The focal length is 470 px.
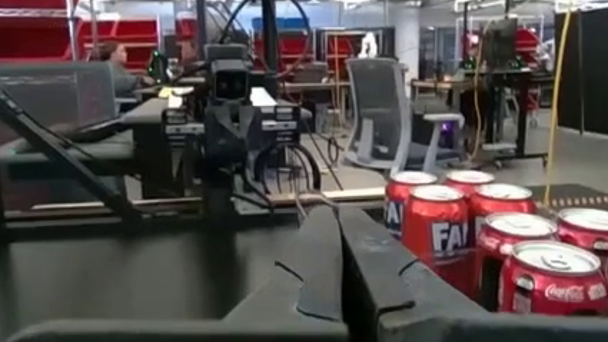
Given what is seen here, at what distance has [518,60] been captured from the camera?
532.0 centimetres

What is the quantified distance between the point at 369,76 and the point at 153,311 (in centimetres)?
283.8

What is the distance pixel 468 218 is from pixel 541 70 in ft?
18.712

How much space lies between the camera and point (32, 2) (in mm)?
2420

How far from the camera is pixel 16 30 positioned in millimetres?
2491

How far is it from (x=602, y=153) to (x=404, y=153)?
136.83 inches

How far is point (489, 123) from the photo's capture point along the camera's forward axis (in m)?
5.439

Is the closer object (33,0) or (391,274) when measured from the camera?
(391,274)

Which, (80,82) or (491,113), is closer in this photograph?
(80,82)

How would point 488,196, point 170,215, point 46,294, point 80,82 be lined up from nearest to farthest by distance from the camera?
point 488,196, point 46,294, point 170,215, point 80,82

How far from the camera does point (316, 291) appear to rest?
0.068 m

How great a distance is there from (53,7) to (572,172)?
456.2 centimetres

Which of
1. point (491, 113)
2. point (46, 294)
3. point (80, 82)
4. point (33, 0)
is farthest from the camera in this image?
point (491, 113)

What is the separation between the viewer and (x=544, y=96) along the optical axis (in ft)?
20.102

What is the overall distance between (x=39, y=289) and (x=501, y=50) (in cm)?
558.5

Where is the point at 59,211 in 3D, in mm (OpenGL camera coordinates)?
(-432, -71, -800)

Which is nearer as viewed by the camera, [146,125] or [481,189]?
[481,189]

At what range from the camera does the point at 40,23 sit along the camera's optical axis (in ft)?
8.162

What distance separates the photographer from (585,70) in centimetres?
586.2

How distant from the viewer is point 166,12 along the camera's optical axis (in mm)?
5415

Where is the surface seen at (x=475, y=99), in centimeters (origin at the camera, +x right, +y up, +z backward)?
(194.1, 81.6, -533.8)

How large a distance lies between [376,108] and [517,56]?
10.035ft

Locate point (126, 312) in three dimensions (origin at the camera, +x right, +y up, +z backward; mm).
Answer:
(-195, -155, -507)
